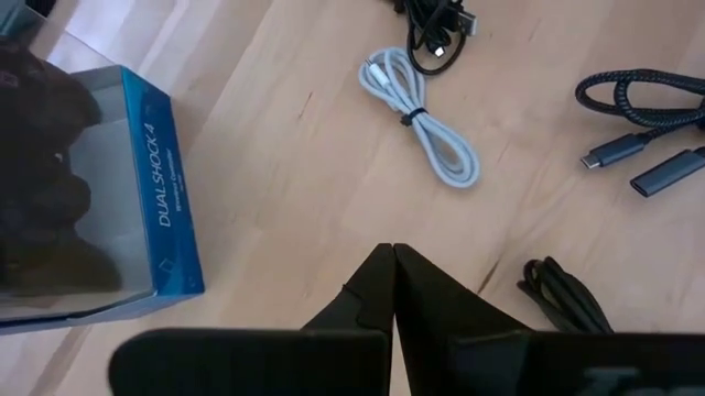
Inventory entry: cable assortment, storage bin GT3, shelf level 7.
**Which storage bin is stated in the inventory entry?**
The stated storage bin is GT3.

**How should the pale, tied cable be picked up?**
It should be grasped gently around the bundled strands near the tie, without pulling on the connector.

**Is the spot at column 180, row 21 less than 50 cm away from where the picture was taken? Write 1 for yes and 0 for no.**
1

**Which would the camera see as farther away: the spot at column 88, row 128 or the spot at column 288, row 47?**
spot at column 288, row 47

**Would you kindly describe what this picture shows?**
A dark gripper is positioned above a light wooden surface on which several bundled cables and a blue product box with a clear window are placed.

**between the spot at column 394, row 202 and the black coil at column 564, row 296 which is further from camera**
spot at column 394, row 202

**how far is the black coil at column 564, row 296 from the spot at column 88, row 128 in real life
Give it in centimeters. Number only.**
30.4

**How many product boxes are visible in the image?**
One box

